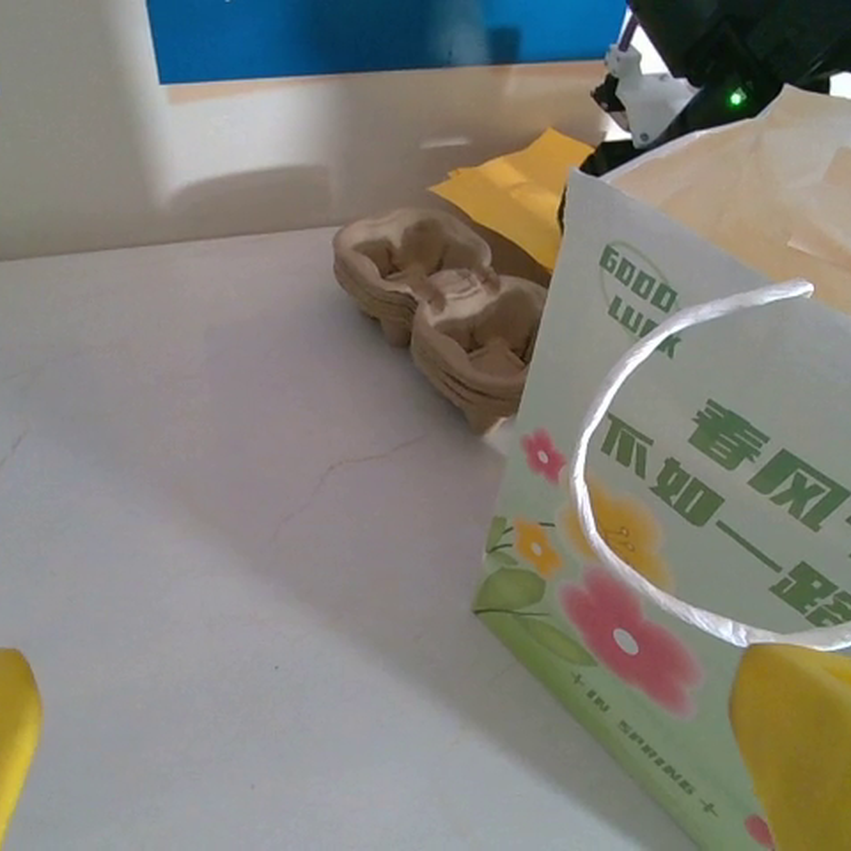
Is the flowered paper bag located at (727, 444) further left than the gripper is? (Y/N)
N

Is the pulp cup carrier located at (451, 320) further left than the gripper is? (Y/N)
N

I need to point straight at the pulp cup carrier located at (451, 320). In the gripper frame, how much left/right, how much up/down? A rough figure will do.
5 centimeters right and 7 centimeters down.

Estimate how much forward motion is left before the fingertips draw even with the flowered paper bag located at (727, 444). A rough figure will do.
Roughly 10 centimeters.

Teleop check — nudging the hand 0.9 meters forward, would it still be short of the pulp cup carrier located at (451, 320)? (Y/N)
N

